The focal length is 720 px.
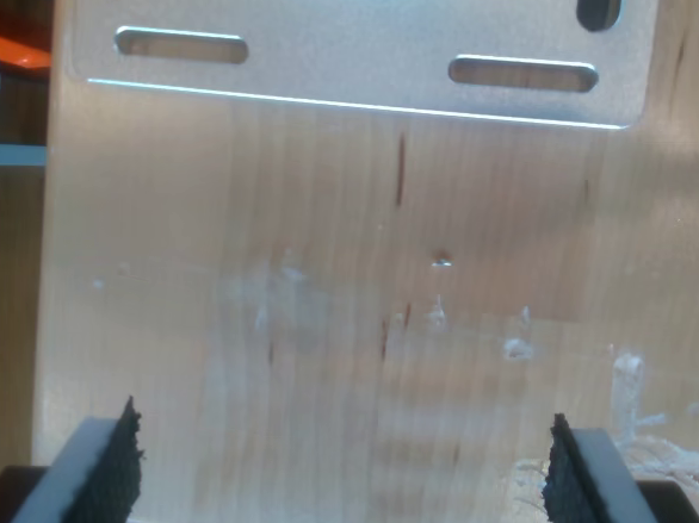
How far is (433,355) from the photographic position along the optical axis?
0.17m

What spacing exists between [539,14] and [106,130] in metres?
0.10

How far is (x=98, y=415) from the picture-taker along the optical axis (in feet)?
0.59

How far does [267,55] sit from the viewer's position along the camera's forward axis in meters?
0.16

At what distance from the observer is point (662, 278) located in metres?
0.16

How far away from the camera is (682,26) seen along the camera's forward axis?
0.15m

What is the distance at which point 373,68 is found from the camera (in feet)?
0.51

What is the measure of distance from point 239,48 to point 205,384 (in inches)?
3.10

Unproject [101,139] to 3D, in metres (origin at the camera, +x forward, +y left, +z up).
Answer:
(0.169, 0.057, 0.028)

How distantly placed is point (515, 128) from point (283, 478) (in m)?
0.10

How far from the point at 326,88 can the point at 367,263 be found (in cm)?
4.0

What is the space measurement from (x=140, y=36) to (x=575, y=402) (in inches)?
5.01

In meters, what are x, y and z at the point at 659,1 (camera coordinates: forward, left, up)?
(0.147, -0.062, 0.052)

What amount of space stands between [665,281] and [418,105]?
0.07 m

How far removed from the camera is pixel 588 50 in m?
0.15

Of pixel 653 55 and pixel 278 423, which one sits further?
pixel 278 423

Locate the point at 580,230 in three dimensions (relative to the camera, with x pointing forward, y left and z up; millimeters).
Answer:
(159, -50, 7)

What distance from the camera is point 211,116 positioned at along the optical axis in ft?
0.54

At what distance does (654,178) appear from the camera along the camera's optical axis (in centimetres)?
15.5
